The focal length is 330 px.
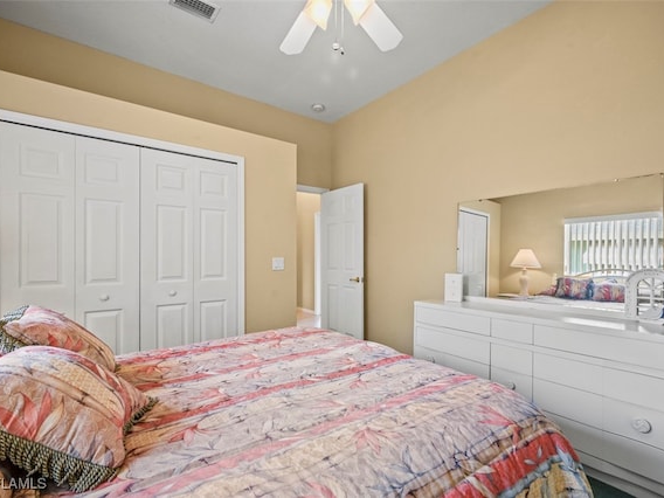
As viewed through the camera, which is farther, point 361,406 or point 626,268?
point 626,268

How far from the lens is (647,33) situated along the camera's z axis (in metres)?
1.97

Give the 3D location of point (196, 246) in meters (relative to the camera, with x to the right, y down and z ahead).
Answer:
(-1.23, -0.03, 3.03)

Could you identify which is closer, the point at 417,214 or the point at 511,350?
the point at 511,350

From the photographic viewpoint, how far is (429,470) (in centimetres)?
86

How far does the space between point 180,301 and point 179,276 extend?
22cm

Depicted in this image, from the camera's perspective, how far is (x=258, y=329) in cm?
336

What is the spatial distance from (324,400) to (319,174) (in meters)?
3.57

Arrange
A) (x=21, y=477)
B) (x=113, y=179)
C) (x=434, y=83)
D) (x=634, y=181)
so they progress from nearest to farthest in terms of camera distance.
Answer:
(x=21, y=477) → (x=634, y=181) → (x=113, y=179) → (x=434, y=83)

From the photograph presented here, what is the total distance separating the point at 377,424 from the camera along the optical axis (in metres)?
1.00

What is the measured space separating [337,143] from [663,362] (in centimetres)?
380

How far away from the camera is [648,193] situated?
1.95 meters

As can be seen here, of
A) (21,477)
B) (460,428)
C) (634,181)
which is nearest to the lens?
(21,477)

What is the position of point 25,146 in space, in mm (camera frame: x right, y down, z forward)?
(-2137, -715, 2339)

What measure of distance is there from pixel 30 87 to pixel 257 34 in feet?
5.50

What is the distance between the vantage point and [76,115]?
251cm

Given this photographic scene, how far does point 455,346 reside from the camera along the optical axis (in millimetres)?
2471

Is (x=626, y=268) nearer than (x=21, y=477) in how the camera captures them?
No

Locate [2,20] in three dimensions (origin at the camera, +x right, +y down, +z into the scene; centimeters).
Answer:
(-257, -179, 263)

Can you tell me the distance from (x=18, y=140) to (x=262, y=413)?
8.60 feet

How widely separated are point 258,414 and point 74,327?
2.90 ft

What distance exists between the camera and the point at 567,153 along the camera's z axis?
7.55 ft

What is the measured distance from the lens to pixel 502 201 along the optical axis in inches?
105
